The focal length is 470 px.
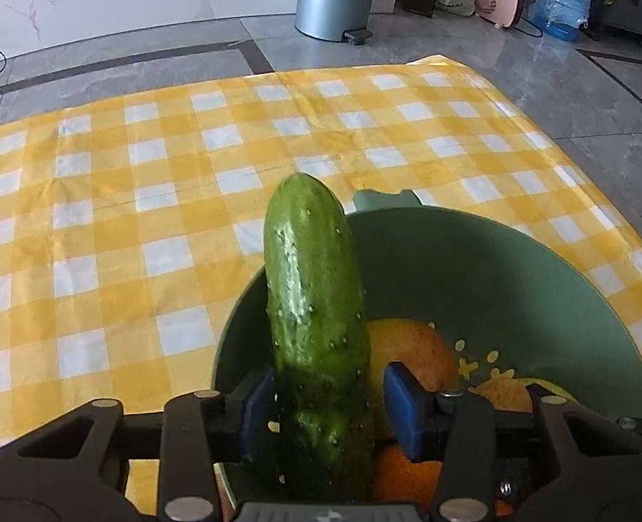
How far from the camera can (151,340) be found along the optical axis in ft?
0.807

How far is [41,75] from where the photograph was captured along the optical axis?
44.28 inches

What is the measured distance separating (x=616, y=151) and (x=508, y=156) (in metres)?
1.180

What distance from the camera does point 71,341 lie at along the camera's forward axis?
0.237 m

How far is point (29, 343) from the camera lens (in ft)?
0.757

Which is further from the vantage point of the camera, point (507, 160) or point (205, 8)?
point (205, 8)

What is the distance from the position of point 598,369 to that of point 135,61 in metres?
1.375

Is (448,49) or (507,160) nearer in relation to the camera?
(507,160)

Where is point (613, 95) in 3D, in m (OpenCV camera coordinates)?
(1.204, -0.685, 1.559)

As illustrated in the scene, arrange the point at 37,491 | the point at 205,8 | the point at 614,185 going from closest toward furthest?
the point at 37,491
the point at 614,185
the point at 205,8

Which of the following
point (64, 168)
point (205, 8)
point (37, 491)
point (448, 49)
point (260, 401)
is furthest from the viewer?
point (448, 49)

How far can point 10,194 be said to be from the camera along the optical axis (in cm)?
29.9

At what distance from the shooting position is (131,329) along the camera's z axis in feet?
0.814

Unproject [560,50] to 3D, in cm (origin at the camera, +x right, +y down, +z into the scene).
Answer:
(109.3, -96.4, 176.9)

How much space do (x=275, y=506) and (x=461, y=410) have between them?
51mm

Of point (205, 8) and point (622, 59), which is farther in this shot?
point (622, 59)

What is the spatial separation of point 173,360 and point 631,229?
40.7 centimetres

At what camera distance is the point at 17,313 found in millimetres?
241

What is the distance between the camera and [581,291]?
0.687 feet

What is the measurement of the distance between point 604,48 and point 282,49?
6.075ft

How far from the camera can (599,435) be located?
0.077 m

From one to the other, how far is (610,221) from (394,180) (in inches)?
8.31

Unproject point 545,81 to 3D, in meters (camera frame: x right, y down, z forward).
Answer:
(0.826, -0.663, 1.488)
